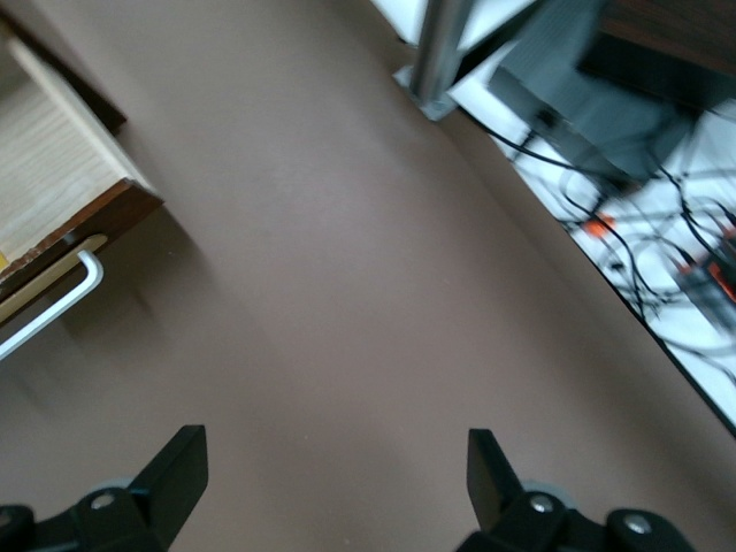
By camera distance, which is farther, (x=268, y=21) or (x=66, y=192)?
(x=268, y=21)

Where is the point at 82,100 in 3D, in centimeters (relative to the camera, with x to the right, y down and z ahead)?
(-30.2, -18.6, 46.1)

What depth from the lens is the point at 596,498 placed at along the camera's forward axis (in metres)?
0.542

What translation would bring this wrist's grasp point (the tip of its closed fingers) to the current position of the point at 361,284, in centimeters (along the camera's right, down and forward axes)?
(-0.1, -5.1, 39.6)

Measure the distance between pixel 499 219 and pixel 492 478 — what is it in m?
0.495

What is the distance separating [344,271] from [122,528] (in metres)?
0.468

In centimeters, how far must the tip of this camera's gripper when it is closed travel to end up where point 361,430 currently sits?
39.8

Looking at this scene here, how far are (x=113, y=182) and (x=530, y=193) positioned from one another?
0.490 metres

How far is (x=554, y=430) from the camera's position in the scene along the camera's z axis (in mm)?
549

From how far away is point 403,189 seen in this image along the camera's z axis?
1.878 feet

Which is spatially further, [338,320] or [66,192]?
[338,320]

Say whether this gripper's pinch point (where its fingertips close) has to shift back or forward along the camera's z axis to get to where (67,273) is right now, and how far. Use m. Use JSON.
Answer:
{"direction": "forward", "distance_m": 0.269}

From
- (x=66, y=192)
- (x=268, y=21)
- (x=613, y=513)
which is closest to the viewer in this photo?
(x=613, y=513)

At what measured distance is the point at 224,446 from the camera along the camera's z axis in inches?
21.00

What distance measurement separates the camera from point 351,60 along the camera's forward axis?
1.927 feet

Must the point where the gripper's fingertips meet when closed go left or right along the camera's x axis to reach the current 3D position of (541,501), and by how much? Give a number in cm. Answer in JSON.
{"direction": "right", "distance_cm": 5.1}

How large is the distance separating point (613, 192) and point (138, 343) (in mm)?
620

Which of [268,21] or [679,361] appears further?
[268,21]

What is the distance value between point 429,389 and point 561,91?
0.393 m

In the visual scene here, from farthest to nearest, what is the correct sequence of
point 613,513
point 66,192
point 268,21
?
point 268,21 → point 66,192 → point 613,513

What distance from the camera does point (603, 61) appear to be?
51.7cm

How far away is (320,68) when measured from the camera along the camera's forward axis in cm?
58.4

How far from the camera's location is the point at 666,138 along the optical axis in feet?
1.750

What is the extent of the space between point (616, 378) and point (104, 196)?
23.50 inches

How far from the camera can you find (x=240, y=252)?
56.0 centimetres

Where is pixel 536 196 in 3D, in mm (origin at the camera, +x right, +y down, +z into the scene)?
(208, -103, 559)

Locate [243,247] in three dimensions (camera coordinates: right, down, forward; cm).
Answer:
(-16.1, -3.8, 56.0)
